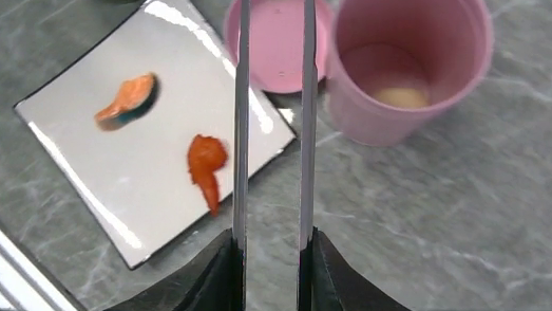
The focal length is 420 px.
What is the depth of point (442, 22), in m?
0.308
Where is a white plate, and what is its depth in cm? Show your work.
Pixel: (128, 172)
Edge pixels: (74, 185), (230, 64)
Span in the image = √((230 − 74)² + (185 − 64)²) = 197 px
Actual span ≈ 20.5 cm
Depth = focal length × actual span ÷ span in the image = 420 × 20.5 ÷ 197 = 43.7 cm
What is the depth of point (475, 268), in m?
0.415
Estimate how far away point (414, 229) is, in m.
0.420
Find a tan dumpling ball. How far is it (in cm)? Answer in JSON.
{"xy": [396, 96], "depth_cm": 42.4}
